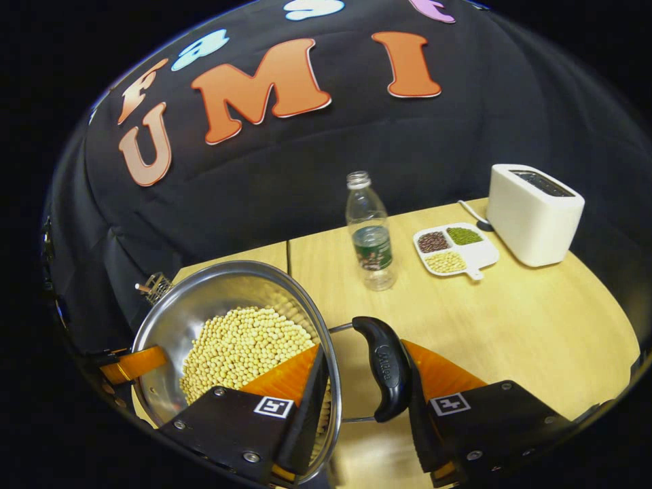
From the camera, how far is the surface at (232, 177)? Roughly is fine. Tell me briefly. The camera is separated from the surface at (232, 177) by 0.57 m.
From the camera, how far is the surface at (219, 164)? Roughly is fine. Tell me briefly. The camera is separated from the surface at (219, 164) by 0.54 m.
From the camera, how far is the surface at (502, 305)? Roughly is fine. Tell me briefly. The camera is separated from the surface at (502, 305) by 0.25 m.
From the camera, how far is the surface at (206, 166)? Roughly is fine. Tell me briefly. The camera is separated from the surface at (206, 166) by 0.53 m.
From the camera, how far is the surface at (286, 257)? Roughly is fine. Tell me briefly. The camera is separated from the surface at (286, 257) by 0.56 m.
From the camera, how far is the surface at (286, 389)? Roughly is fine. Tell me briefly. The camera is separated from the surface at (286, 389) by 0.08 m.
